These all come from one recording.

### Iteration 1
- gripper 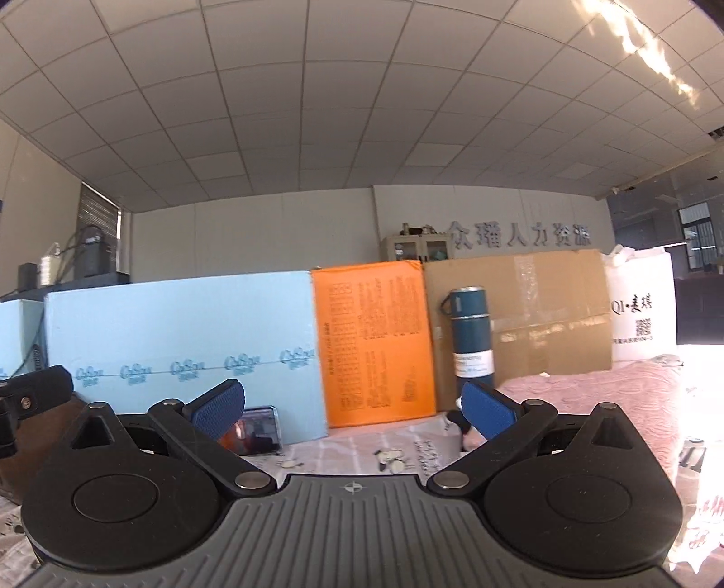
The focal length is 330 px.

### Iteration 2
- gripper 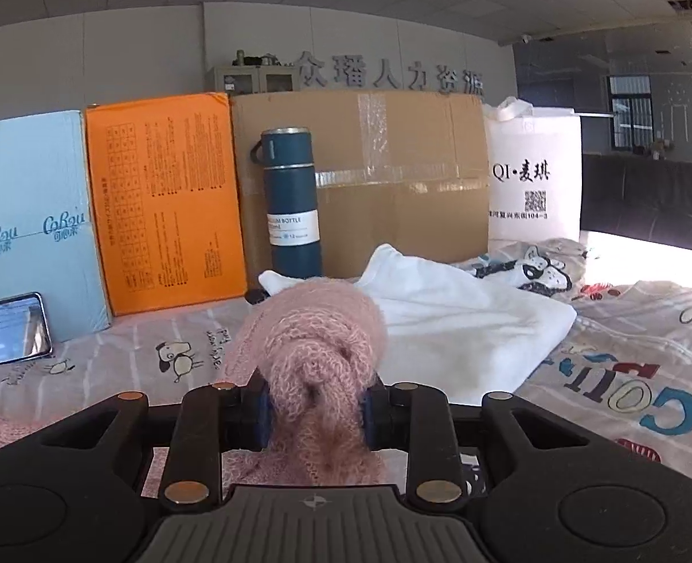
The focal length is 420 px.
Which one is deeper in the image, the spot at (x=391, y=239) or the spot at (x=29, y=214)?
The spot at (x=391, y=239).
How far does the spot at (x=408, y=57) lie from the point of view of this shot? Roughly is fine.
183 in.
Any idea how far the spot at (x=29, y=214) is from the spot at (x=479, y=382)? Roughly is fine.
19 in.
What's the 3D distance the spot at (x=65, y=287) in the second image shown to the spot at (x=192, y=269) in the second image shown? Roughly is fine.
7 in.
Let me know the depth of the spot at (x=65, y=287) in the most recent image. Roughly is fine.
17 in.
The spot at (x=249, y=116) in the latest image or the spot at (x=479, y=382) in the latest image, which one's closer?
The spot at (x=479, y=382) in the latest image.
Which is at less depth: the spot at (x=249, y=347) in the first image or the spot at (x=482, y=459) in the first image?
The spot at (x=482, y=459) in the first image.
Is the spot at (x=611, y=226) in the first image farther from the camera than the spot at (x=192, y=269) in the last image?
Yes.
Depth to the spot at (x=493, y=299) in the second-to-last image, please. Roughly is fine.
23 in.
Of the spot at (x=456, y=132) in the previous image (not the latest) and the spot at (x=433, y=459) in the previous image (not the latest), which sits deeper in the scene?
The spot at (x=456, y=132) in the previous image (not the latest).
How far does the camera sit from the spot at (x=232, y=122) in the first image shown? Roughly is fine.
98 in.
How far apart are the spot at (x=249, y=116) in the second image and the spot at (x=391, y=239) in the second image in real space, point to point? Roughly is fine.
11 in.
